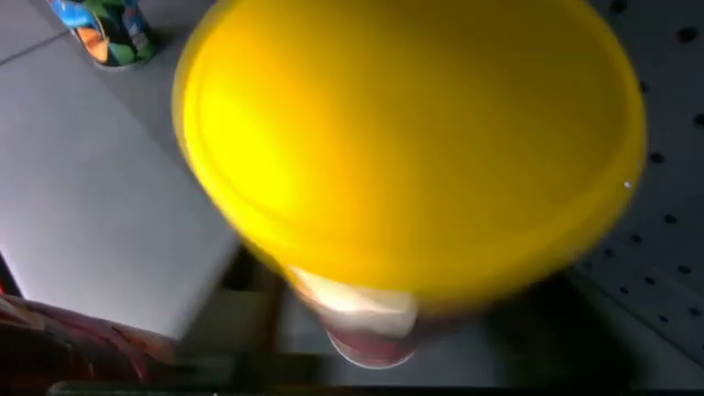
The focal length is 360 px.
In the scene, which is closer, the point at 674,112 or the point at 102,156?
the point at 674,112

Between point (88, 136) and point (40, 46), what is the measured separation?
0.159m

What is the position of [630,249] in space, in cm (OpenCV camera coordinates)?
(14.6, 2.5, 18.8)

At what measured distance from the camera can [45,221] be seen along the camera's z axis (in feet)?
0.891

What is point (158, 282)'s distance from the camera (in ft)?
0.804

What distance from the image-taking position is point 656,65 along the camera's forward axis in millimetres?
134

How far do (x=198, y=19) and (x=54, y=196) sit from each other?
23.3cm

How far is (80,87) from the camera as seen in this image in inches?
13.60

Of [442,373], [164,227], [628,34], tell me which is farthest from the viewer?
[164,227]

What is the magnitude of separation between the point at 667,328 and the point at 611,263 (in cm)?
4.7

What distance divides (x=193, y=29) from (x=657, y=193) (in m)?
0.419

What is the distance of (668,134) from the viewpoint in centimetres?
14.4

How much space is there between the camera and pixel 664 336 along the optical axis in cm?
20.6

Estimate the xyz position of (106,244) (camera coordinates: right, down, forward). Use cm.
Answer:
(-17.7, 3.2, 26.1)

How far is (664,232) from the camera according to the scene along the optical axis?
0.554ft

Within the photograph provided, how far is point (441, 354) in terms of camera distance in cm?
21.9

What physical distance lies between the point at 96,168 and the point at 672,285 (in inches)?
15.58

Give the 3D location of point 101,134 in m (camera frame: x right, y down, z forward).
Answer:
(-0.218, -0.058, 0.315)

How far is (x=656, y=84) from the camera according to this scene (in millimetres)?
137

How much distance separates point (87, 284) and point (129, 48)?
223 millimetres

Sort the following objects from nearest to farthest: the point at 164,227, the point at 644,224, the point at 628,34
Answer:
1. the point at 628,34
2. the point at 644,224
3. the point at 164,227

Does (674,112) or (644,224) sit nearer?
(674,112)

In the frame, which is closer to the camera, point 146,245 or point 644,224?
point 644,224
